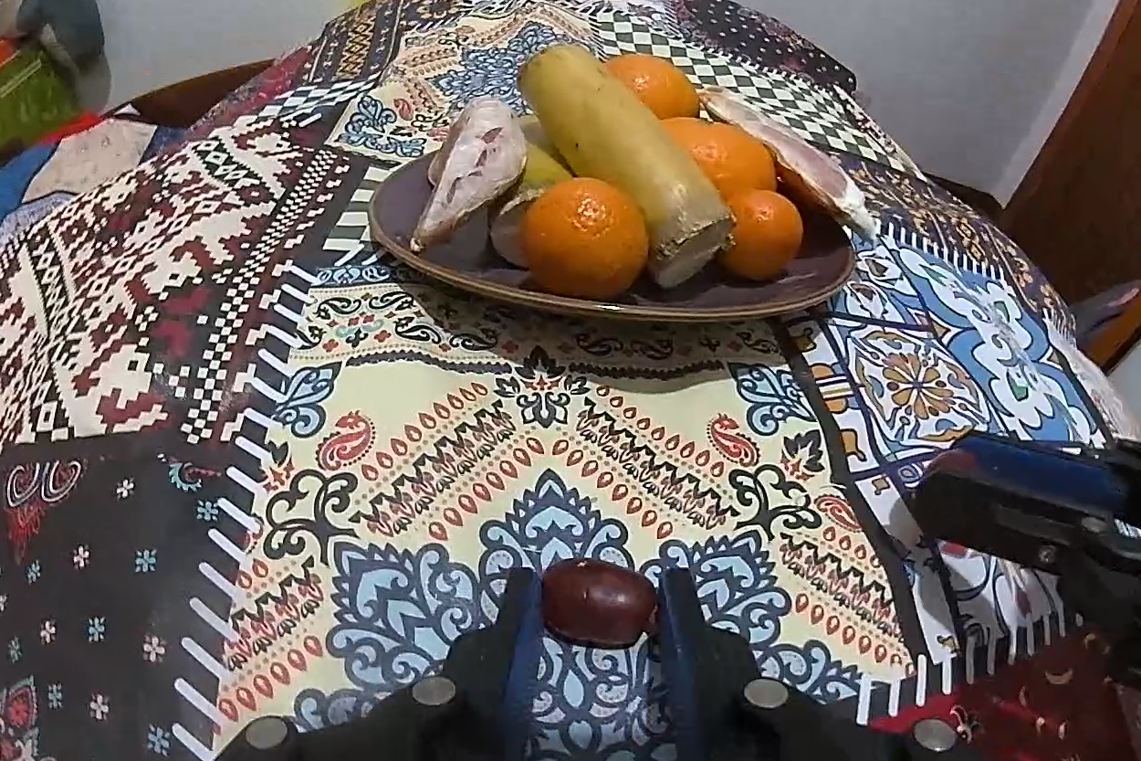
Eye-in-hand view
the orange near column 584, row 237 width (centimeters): 3.6
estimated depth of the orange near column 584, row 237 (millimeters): 144
